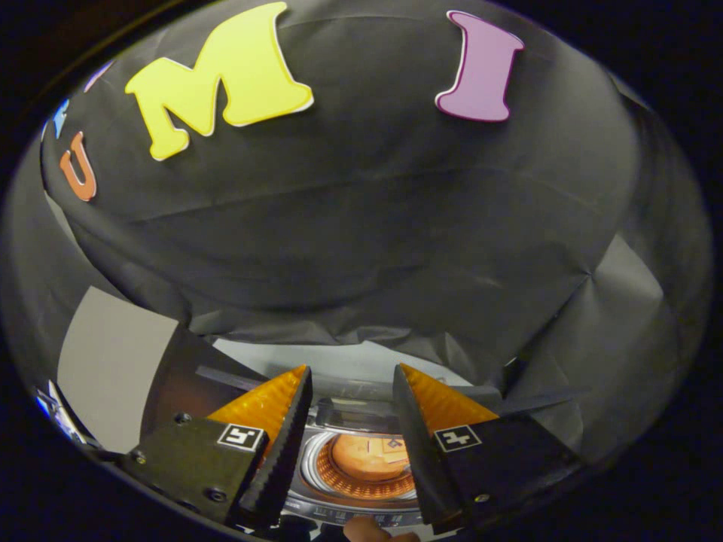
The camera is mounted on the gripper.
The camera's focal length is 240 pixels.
1. Guess how far the spot at column 354, row 326 is from the lens.
109.5 cm
2. Guess how far the spot at column 324, row 190 is from the lens.
42.5 cm
3. Guess how far the spot at column 270, row 318 is from the lens.
107.3 cm
4. Guess how far the spot at column 250, row 331 is from the lens.
115.1 cm
5. Guess how far the spot at column 432, row 162 is from the lens.
37.6 cm
